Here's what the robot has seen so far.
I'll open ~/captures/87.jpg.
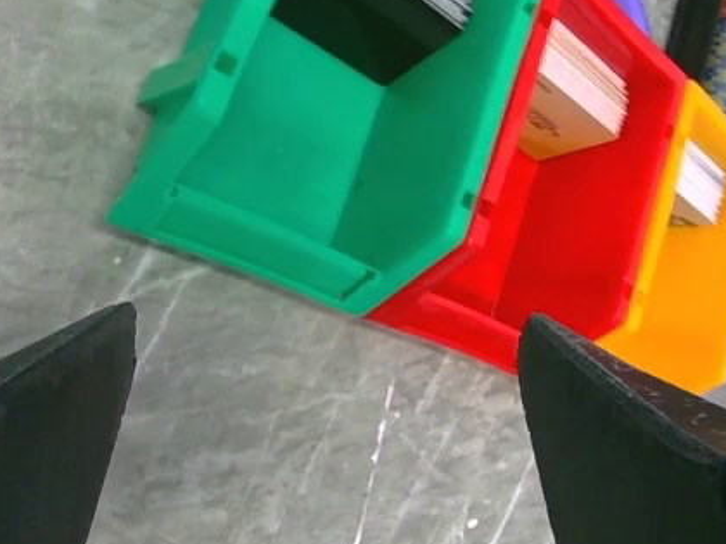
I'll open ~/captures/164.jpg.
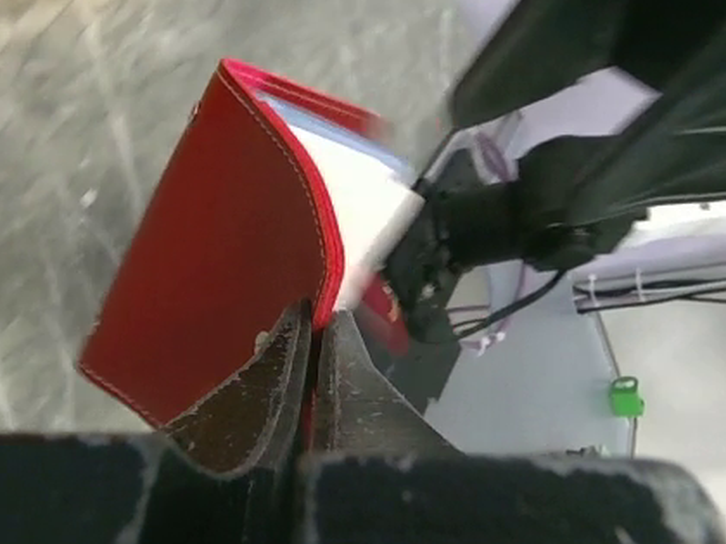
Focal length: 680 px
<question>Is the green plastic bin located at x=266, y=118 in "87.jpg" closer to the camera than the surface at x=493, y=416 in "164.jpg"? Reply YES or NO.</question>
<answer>YES.</answer>
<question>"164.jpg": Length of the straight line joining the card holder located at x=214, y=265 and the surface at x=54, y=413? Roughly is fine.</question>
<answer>14 cm.</answer>
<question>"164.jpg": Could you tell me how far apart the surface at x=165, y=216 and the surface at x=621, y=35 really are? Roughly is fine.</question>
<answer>17 cm.</answer>
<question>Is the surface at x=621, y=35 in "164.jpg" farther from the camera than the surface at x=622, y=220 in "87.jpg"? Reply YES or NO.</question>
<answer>NO.</answer>
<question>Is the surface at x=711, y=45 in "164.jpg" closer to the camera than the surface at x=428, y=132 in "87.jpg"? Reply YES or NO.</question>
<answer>YES.</answer>
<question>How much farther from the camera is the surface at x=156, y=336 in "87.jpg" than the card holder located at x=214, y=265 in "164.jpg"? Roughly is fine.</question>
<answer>13 cm.</answer>
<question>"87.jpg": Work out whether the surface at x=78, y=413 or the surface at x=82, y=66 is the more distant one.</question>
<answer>The surface at x=82, y=66.</answer>
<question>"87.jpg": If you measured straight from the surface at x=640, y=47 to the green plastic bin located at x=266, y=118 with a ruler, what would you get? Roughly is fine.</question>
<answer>19 cm.</answer>
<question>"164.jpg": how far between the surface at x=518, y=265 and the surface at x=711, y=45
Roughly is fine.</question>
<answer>52 cm.</answer>
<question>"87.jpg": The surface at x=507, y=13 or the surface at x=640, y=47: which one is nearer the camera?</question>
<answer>The surface at x=507, y=13.</answer>
